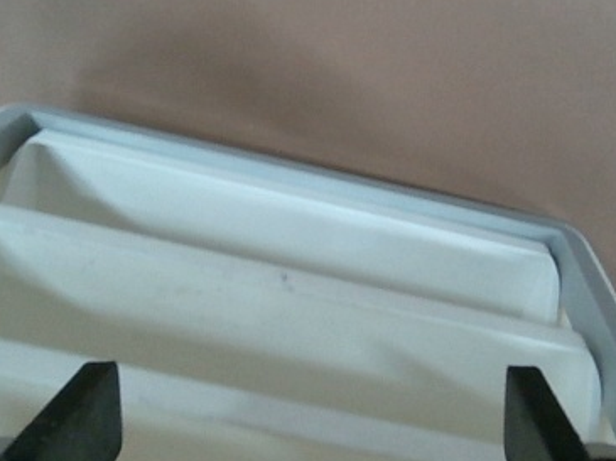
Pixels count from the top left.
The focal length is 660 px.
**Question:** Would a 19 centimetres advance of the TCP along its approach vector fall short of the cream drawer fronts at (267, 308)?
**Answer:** no

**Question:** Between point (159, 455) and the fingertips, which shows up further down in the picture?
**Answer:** point (159, 455)

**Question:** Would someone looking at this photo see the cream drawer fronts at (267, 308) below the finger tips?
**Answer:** no

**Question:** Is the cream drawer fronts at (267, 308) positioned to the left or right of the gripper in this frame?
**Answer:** left

